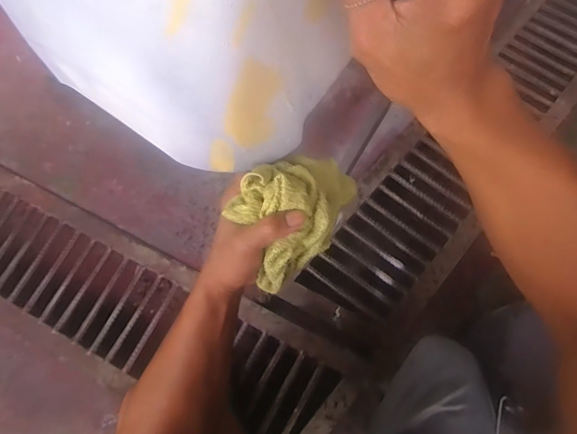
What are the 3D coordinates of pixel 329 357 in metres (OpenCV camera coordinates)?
(0.093, 0.321, 0.906)

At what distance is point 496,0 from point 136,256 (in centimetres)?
95.8

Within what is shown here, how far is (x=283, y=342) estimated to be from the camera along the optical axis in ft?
3.007

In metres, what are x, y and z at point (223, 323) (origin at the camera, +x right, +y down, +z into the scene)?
(-0.065, 0.107, 0.396)

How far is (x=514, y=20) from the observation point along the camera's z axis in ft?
4.085

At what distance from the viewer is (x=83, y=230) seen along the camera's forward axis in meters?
1.034

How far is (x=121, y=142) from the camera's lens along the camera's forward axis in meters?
1.081

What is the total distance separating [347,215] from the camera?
1002 mm

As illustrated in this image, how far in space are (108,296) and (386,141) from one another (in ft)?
2.712

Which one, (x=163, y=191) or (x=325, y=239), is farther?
(x=163, y=191)

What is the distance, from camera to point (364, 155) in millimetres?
1072

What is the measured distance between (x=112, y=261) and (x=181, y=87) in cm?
83.1

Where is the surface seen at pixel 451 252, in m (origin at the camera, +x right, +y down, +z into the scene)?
(0.395, 0.085, 0.959)

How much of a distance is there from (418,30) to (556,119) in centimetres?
112.0

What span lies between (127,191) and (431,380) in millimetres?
842

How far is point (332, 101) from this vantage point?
3.618ft

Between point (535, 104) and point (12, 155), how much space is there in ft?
4.804

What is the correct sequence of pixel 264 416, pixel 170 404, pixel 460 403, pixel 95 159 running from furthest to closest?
pixel 95 159
pixel 264 416
pixel 460 403
pixel 170 404

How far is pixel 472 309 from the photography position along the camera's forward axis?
0.871m

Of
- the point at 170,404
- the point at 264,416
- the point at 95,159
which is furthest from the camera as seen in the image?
the point at 95,159

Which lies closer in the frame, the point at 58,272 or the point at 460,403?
the point at 460,403

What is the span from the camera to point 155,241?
99.9 cm

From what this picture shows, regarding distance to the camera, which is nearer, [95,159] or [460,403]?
[460,403]
